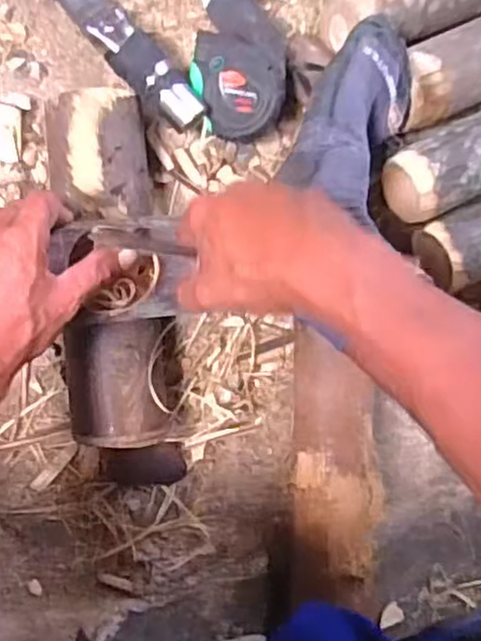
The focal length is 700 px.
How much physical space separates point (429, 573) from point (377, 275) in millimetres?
422

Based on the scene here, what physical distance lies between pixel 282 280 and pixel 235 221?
43 mm

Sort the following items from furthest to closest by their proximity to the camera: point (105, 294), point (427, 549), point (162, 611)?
point (427, 549) → point (162, 611) → point (105, 294)

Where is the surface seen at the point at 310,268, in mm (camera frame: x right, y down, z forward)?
(33, -25, 363)

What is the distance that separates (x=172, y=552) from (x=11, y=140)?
37.8cm

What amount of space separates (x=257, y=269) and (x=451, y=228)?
11.55 inches

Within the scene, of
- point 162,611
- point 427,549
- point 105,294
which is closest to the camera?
point 105,294

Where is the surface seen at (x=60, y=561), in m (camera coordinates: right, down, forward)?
(-0.160, 0.214, 0.599)

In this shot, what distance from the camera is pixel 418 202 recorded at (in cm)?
61.5

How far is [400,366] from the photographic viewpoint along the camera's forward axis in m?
0.34

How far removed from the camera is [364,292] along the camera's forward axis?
352mm

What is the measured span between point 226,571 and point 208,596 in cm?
2.7

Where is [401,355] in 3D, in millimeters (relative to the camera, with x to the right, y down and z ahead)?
(71, 17, 336)

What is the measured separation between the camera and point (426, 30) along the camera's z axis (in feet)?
2.01

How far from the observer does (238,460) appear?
2.075 ft

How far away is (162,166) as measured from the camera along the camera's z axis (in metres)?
0.60

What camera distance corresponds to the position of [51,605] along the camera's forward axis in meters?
0.60

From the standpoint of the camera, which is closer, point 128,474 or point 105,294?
point 105,294

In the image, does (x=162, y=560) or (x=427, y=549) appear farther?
(x=427, y=549)

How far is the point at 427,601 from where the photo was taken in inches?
26.92

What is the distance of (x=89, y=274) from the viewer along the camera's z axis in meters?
0.47

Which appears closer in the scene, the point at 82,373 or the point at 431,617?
the point at 82,373

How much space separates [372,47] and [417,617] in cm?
50.6
